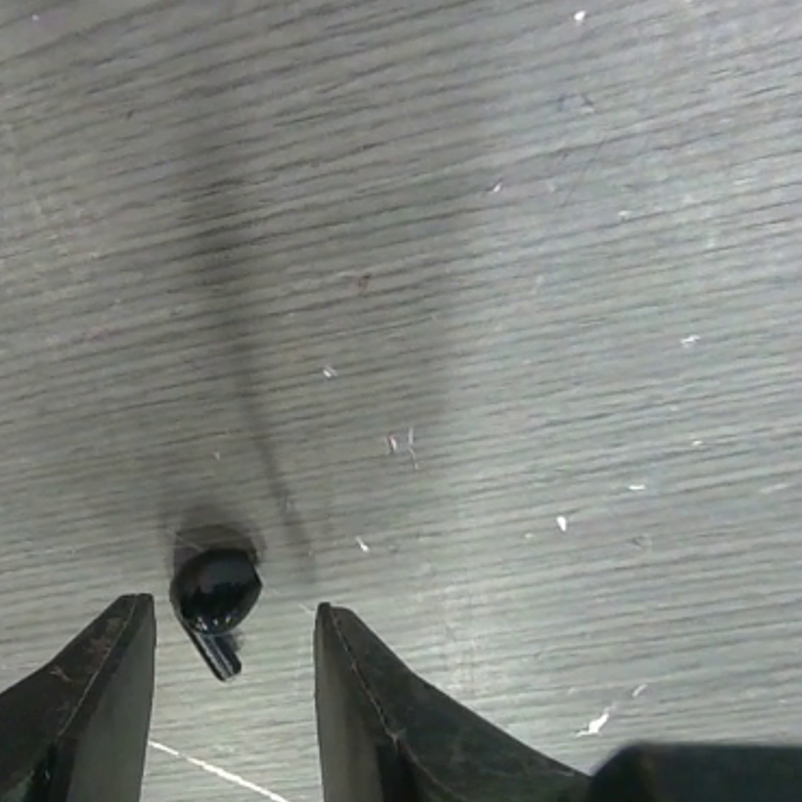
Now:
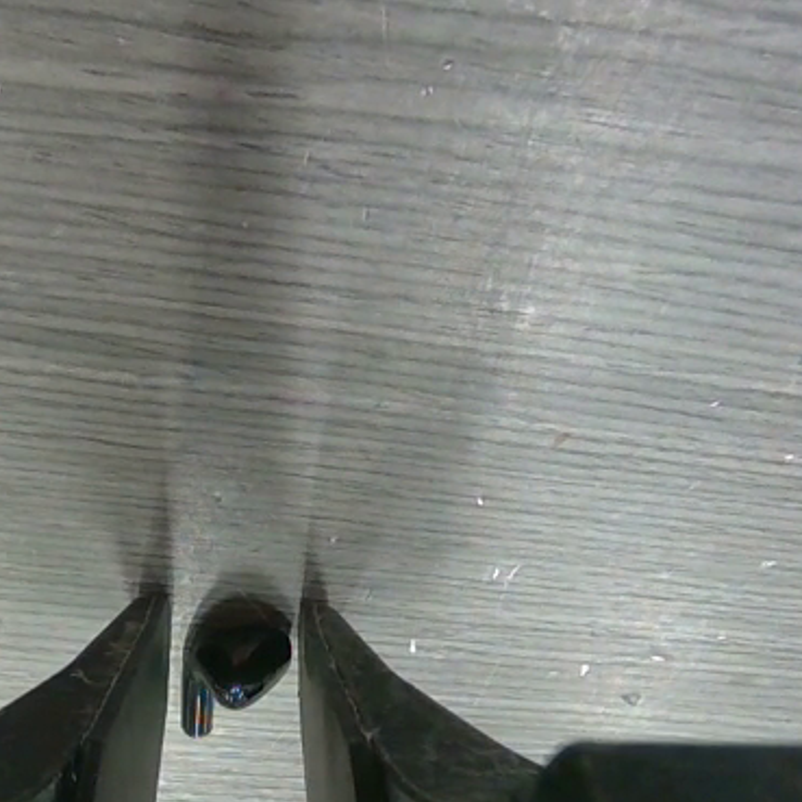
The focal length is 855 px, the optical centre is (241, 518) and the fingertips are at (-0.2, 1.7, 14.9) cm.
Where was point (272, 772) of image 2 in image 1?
[313, 714]
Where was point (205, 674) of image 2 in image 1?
[194, 626]
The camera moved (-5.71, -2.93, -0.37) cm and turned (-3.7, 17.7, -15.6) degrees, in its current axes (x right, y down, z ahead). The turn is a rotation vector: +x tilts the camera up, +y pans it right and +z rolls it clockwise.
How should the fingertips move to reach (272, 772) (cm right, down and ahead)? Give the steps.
Same point in image 1: (313, 714)
Lens distortion: small
Corrected for the turn = (313, 714) rotated by (3.7, -17.7, 15.6) degrees = (0, 638)
Shift in x = 0 − 272 = -272 px
Pixels from centre = 0 − 241 = -241 px
Depth = (focal length × move right − pixels from centre × move ahead) / shift = (855 × (-5.71) − (-241) × (-0.37)) / (-272) = (-4882.05 − 89.17) / (-272) = -4971.22 / (-272) = 18.3 cm
Right of the camera = (x − centre x) × depth / focal length = (272 − 241) × 18.3 / 855 = 0.7 cm
Down from the camera = (y − centre y) × depth / focal length = (772 − 518) × 18.3 / 855 = 5.4 cm
Offset = (right, down, depth) − fingertips = (0.7, 5.4, 18.3) − (-0.2, 1.7, 14.9) = (0.9, 3.7, 3.4) cm
Is that point where the fingertips would close? no
